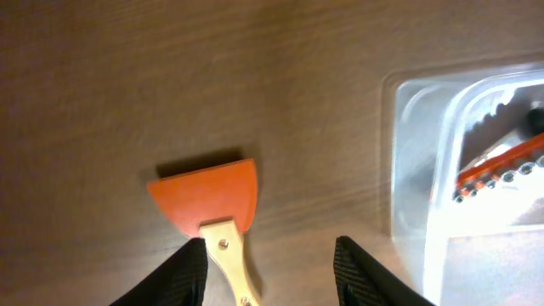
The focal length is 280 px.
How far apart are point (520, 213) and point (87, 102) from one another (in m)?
0.416

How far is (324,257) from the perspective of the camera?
289 mm

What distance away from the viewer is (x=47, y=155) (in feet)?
0.833

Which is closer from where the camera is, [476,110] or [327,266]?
[476,110]

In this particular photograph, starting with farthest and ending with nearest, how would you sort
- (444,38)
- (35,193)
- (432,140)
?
(35,193) → (432,140) → (444,38)

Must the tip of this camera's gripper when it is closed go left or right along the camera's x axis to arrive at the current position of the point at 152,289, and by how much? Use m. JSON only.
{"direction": "left", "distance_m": 0.025}

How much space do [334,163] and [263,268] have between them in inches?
5.41

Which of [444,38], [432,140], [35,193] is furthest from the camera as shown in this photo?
[35,193]

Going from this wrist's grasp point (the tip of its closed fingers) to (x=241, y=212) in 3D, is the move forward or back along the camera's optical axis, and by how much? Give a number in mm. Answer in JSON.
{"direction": "forward", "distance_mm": 160}

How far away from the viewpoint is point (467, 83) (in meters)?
0.225

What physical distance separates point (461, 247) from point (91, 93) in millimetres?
383

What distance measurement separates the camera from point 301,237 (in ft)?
0.920

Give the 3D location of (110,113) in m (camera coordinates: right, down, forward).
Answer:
(-0.142, -0.035, 0.239)

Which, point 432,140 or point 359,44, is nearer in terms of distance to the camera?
point 359,44

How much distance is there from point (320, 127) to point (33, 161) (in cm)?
26.7

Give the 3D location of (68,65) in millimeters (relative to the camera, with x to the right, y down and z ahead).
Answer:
(-169, -73, 226)

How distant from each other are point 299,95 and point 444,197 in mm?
171

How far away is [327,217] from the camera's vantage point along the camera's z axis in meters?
0.272

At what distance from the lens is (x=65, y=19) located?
215mm

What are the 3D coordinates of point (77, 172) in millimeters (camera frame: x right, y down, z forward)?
(-185, 18, 259)

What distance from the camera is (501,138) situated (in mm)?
241

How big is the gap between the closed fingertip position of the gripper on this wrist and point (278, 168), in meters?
0.161

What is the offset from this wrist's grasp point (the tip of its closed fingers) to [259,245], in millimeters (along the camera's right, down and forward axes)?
(-12, 61, 189)

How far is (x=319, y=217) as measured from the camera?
0.272m

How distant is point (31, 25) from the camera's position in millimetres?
216

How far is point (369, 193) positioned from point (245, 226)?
124mm
